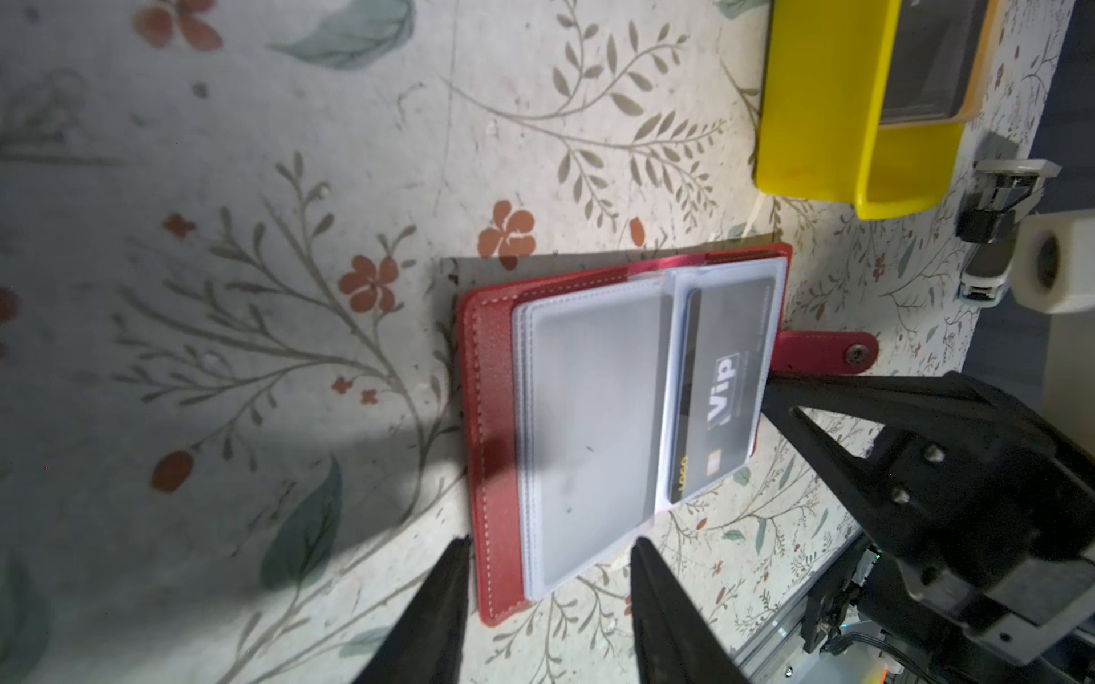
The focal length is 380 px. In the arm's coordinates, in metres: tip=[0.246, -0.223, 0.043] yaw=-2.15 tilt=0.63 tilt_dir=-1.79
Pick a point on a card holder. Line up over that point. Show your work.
Card holder: pixel (493, 414)
Where the gripper would land: (509, 515)
Gap right in the image ≈ -0.004 m
Gap up in the image ≈ 0.031 m
Image right, in the arm's axes = (cos(yaw), sin(yaw)) = (cos(-2.15), sin(-2.15)) = (-0.547, -0.837)
Image up, in the arm's axes = (-sin(yaw), cos(yaw)) = (0.837, -0.547)
Move = gap right × image right + gap up × image up = -0.004 × (-0.547, -0.837) + 0.031 × (0.837, -0.547) = (0.028, -0.014) m
Target = tip + move = (0.246, -0.223) + (0.028, -0.014) = (0.274, -0.237) m
Length of the move = √(0.028² + (-0.014)²) = 0.031 m
Lined up before moving (within 0.02 m)? 0.031 ≥ 0.02, so no
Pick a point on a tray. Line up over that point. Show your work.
Tray: pixel (817, 107)
Where the gripper would land: (509, 515)
Gap right in the image ≈ 0.110 m
Gap up in the image ≈ 0.111 m
Image right, in the arm's axes = (cos(yaw), sin(yaw)) = (cos(-2.15), sin(-2.15)) = (-0.547, -0.837)
Image up, in the arm's axes = (-sin(yaw), cos(yaw)) = (0.837, -0.547)
Move = gap right × image right + gap up × image up = 0.110 × (-0.547, -0.837) + 0.111 × (0.837, -0.547) = (0.033, -0.153) m
Target = tip + move = (0.246, -0.223) + (0.033, -0.153) = (0.279, -0.376) m
Length of the move = √(0.033² + (-0.153)²) = 0.157 m
Lined up before moving (within 0.02 m)? 0.157 ≥ 0.02, so no
